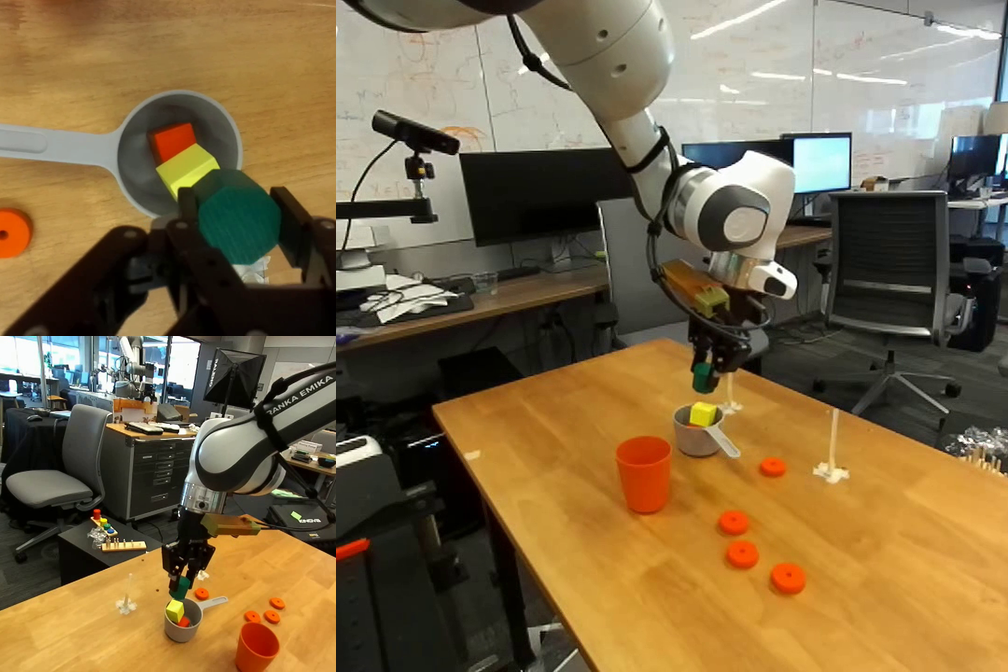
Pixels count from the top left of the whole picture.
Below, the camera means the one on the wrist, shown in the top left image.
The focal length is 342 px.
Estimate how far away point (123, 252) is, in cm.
10.8
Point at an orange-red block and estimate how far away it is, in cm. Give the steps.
Location: (174, 141)
Edge pixels: (153, 149), (194, 134)
Size in the image = √((194 - 153)² + (149 - 134)²) = 44 px
Physical size ≈ 3.1 cm
Depth = focal length · physical size / size in the image = 342 · 3.1 / 44 = 24.1 cm
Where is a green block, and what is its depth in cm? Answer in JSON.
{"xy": [238, 229], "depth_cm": 15.6}
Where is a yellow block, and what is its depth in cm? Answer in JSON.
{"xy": [188, 167], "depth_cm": 21.7}
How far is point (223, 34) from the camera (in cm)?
27.5
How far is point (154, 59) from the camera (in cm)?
26.3
